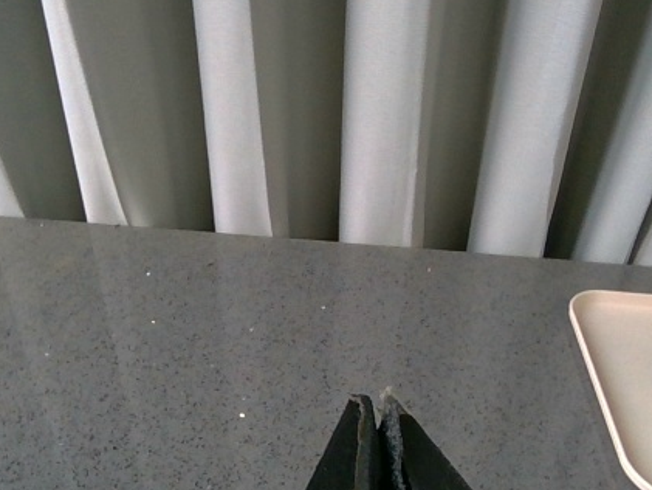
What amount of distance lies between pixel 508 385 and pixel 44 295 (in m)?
0.395

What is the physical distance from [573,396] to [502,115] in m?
0.251

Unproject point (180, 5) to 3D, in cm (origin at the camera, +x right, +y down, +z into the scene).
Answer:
(-12.9, -21.1, 55.7)

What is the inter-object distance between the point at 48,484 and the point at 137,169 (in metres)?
0.339

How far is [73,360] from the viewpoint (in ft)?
1.504

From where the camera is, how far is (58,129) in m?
0.635

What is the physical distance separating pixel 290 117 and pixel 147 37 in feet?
0.476

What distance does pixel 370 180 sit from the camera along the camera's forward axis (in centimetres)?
59.0

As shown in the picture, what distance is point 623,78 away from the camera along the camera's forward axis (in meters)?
0.534

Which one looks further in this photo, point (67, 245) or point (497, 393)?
point (67, 245)

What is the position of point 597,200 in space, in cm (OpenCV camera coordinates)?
(25.6, -4.1, 59.0)

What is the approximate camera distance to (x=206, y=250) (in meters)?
0.610

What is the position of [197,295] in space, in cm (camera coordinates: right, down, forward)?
(-11.3, 4.5, 54.0)

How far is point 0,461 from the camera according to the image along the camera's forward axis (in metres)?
0.372

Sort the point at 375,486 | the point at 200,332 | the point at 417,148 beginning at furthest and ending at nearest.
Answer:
the point at 417,148 > the point at 200,332 > the point at 375,486

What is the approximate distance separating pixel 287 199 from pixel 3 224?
11.92 inches

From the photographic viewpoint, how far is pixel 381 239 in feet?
2.058

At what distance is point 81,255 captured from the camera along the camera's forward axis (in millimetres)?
594

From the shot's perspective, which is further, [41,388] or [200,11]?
[200,11]

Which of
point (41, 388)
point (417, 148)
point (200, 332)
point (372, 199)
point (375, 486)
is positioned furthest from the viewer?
point (372, 199)

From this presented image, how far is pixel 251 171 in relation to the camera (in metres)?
0.594

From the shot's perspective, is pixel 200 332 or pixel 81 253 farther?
pixel 81 253

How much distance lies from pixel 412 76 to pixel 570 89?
0.130 metres
